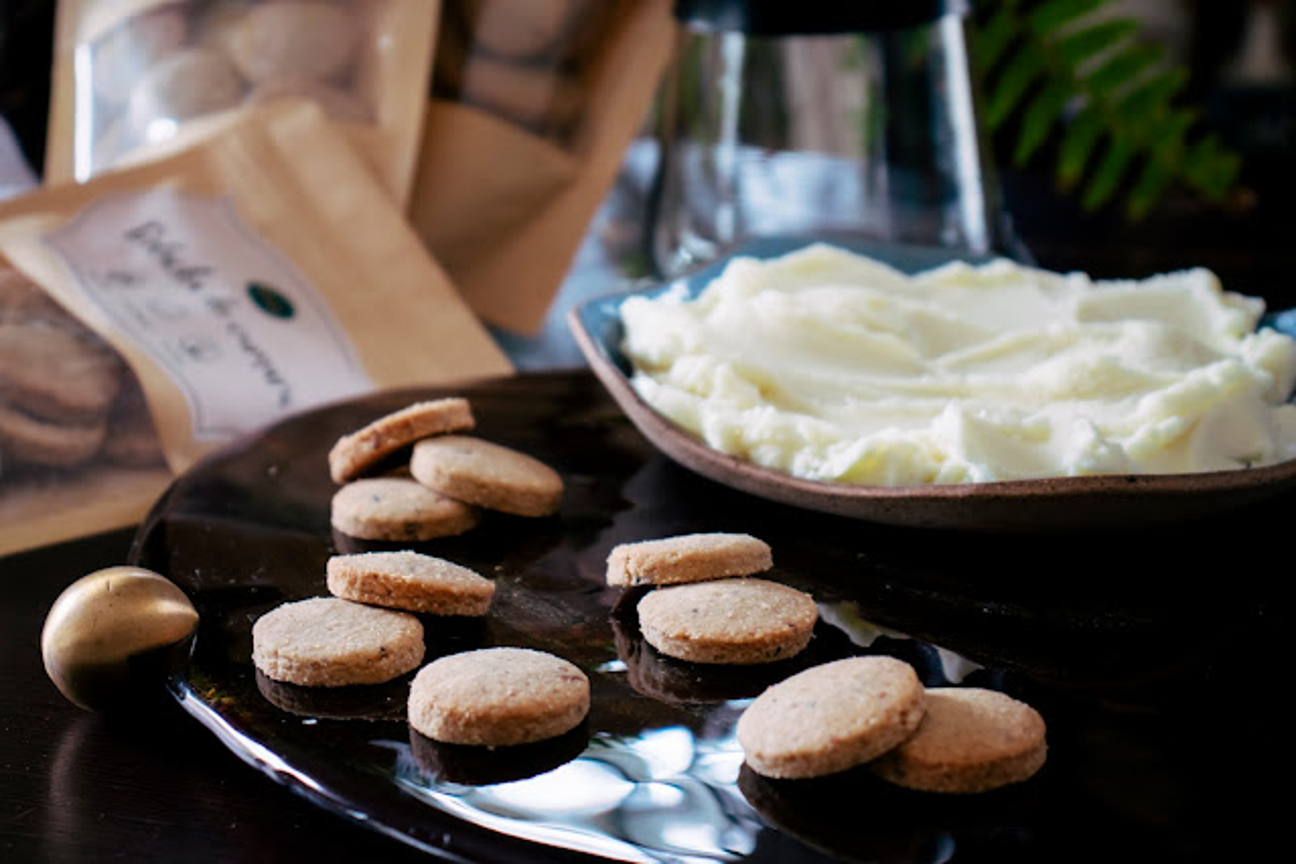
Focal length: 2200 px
<question>how long is the speckled biscuit located at column 832, row 716</question>
<answer>0.040 m</answer>
<question>How far should the jaws open to grab the brass knob located at column 112, row 631?</question>
<answer>0.036 m</answer>
<question>How far does the camera sit from the speckled biscuit located at column 832, row 716?</question>
<answer>0.466 m</answer>
